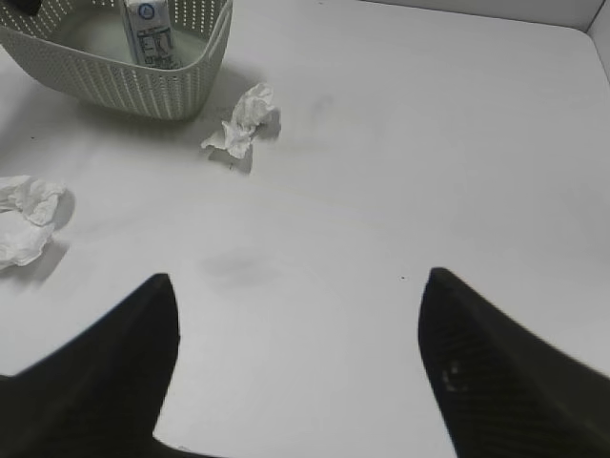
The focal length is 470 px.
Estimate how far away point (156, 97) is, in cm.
42.4
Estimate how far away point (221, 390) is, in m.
0.308
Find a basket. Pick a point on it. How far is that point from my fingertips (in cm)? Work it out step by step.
Where the fingertips would meet: at (302, 309), depth ≈ 12.1 cm
Basket: at (144, 85), depth ≈ 41.0 cm
Ahead = object depth − fingertip depth = 41.0 − 12.1 = 28.9 cm
Right of the fingertips ≈ -14.1 cm
Down from the fingertips ≈ -13.6 cm
Straight-line distance = √(ahead² + right² + down²) = √(28.9² + (-14.1)² + (-13.6)²) = 34.9 cm
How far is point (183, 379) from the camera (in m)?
0.312
